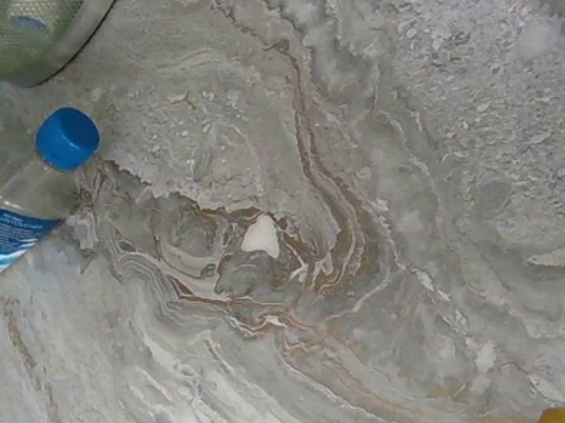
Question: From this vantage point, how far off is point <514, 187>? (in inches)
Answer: About 7.2 in

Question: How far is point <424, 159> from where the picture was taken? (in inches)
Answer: About 8.1 in

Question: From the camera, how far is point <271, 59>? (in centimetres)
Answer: About 26.5 cm

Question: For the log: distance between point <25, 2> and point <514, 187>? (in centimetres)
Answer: About 30.5 cm

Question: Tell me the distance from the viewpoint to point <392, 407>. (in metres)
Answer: About 0.190 m

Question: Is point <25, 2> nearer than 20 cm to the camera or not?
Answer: No

